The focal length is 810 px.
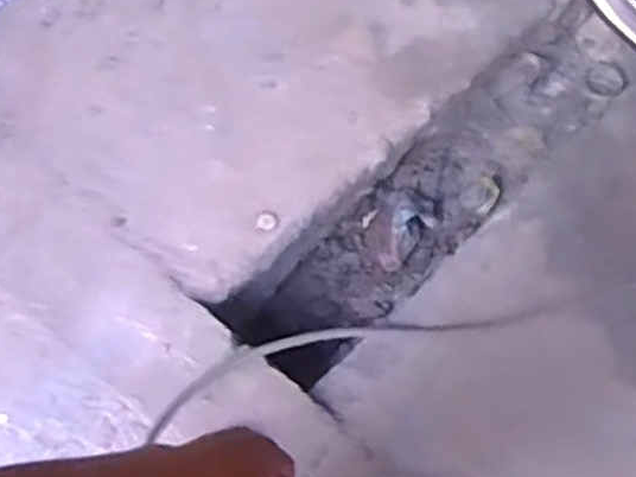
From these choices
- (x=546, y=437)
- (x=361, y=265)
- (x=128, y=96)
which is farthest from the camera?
(x=361, y=265)

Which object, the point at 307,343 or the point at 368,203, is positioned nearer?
the point at 307,343

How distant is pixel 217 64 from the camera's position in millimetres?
1463

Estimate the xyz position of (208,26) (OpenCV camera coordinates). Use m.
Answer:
(-0.199, -0.386, 1.458)

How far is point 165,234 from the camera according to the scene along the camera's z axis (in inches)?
56.93

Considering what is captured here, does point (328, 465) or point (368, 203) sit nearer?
point (328, 465)

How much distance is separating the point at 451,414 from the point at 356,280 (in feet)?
1.154

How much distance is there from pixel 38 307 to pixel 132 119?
14.02 inches

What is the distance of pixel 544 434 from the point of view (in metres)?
1.313

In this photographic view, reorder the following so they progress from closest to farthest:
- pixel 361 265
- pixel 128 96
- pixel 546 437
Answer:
pixel 546 437
pixel 128 96
pixel 361 265

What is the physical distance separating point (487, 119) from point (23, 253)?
3.056ft

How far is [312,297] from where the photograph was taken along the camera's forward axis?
5.234 ft

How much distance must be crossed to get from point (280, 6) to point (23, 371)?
2.639ft

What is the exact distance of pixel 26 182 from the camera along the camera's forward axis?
1.432 metres

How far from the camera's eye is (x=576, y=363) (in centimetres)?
132.6

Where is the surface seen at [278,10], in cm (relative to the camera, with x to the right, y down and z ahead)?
(-7.7, -44.5, 155.1)

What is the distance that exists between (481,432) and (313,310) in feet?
1.358

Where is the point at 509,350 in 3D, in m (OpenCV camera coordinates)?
(0.319, 0.184, 1.361)

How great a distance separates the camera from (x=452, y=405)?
1354 mm

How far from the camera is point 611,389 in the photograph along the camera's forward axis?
4.263 ft

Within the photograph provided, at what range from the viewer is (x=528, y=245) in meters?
1.394

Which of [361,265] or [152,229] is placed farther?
[361,265]

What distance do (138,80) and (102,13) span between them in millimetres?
150
